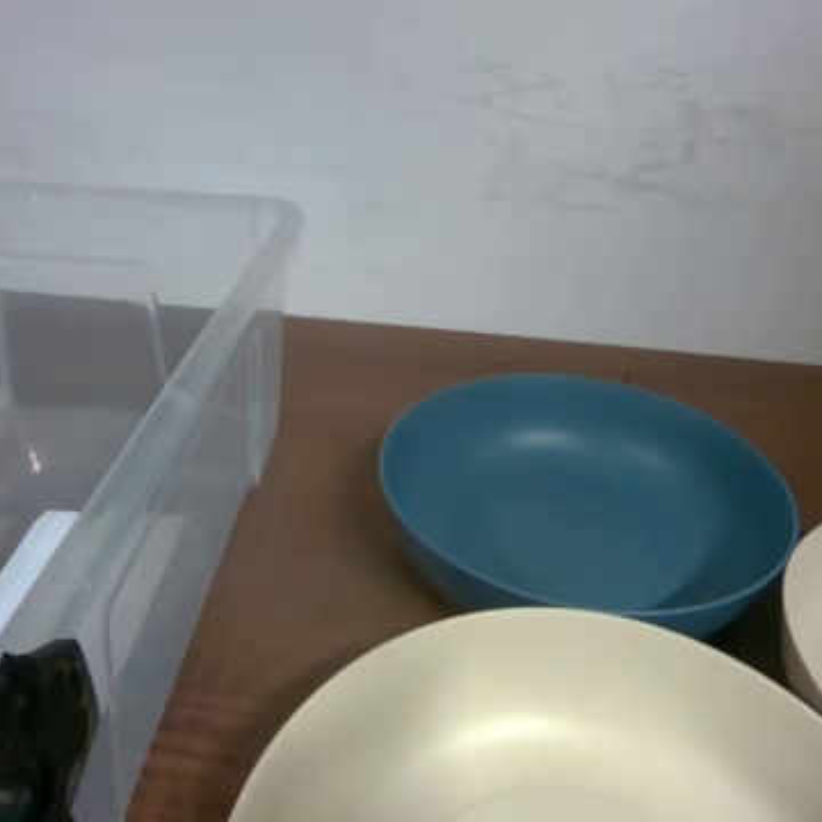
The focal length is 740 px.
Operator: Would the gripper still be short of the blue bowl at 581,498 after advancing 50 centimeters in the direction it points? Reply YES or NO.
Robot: NO.
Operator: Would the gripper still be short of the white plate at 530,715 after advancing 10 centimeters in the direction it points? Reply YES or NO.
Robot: YES.
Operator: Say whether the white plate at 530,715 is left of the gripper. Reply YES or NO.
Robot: NO.
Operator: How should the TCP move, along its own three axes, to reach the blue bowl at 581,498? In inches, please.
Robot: Right: 2.8 inches / down: 5.9 inches / forward: 11.4 inches.
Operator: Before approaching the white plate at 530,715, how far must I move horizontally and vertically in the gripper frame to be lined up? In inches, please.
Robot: Right: 1.2 inches / down: 6.0 inches.
